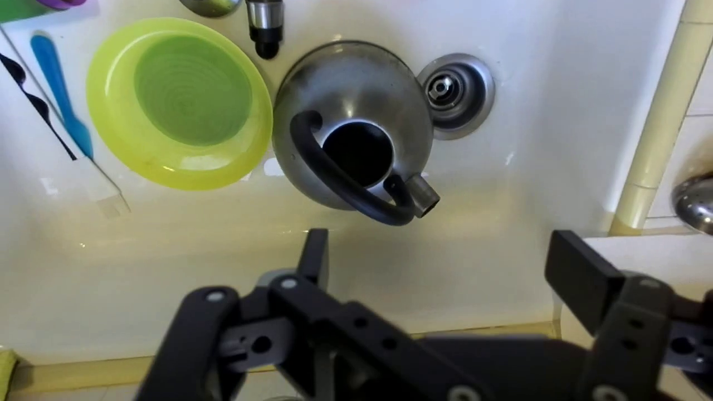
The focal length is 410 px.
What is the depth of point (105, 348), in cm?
48.3
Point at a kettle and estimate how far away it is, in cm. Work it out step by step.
Position in the image: (352, 134)
Opposite edges: (272, 142), (433, 127)
Span in the image = √((433 − 272)² + (142 − 127)²) = 162 px
Actual span ≈ 17.6 cm
Depth = focal length × actual span / span in the image = 410 × 17.6 / 162 = 44.5 cm
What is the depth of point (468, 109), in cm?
53.7
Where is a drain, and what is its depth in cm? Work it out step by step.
Position in the image: (457, 81)
Opposite edges: (449, 55), (471, 133)
Span in the image = √((471 − 449)² + (133 − 55)²) = 81 px
Actual span ≈ 10.7 cm
Depth = focal length × actual span / span in the image = 410 × 10.7 / 81 = 54.2 cm
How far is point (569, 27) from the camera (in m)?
0.458
